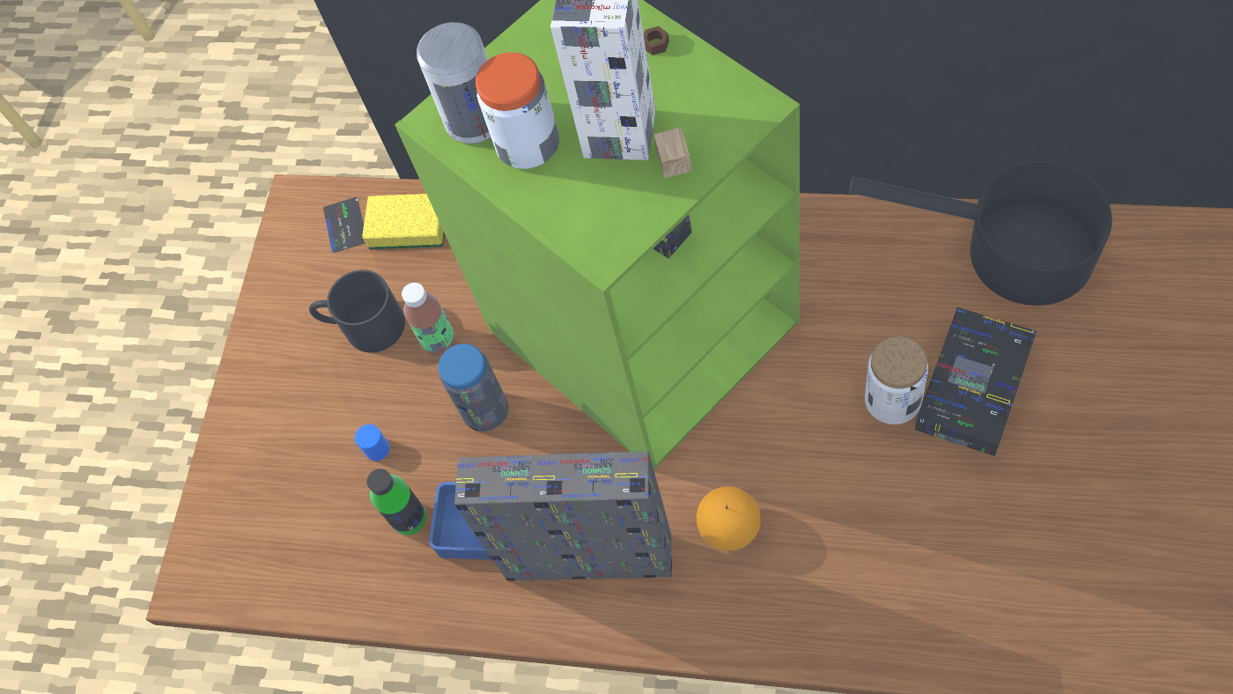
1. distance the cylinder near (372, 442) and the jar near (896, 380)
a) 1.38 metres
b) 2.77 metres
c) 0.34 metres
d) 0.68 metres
d)
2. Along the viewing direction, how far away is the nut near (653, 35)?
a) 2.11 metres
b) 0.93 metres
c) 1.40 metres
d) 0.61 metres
c)
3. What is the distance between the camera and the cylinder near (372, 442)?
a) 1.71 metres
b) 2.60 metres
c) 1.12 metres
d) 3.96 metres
a)
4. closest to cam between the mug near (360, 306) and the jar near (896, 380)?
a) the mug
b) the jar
b)
